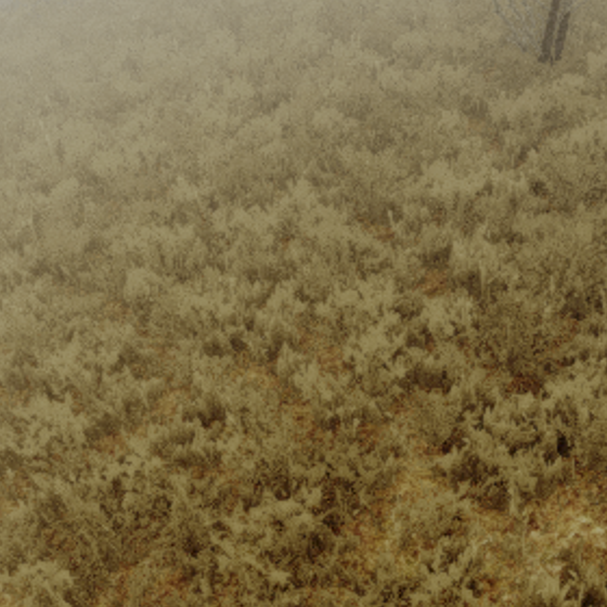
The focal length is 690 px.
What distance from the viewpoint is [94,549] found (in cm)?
387

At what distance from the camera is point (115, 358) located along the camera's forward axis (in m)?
5.40

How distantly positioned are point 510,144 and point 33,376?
5578 millimetres

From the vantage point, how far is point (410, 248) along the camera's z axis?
683 cm

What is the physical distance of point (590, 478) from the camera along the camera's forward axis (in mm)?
4601

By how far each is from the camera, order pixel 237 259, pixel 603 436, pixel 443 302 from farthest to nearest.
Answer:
pixel 237 259 → pixel 443 302 → pixel 603 436

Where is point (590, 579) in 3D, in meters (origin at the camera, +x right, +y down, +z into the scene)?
(1.49, 1.47, 3.69)

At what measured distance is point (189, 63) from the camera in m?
11.7

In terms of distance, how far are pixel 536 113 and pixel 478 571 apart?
601 centimetres

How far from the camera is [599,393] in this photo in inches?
184

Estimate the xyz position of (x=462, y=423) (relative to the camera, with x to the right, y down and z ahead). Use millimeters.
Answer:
(1027, 820, 4684)

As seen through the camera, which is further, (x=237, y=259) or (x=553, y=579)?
(x=237, y=259)

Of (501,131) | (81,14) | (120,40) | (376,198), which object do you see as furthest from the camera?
(81,14)

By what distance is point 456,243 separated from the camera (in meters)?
6.31

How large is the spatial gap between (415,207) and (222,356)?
97.2 inches

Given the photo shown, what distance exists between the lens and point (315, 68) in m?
10.6

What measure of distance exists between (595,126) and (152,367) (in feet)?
15.3

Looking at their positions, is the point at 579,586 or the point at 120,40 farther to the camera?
the point at 120,40

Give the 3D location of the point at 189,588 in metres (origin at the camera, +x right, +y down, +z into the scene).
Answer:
(-0.68, 1.71, 3.90)

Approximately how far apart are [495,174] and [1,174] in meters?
6.01

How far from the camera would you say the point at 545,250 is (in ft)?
18.9

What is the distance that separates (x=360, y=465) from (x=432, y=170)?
379 centimetres

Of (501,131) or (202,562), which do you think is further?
(501,131)
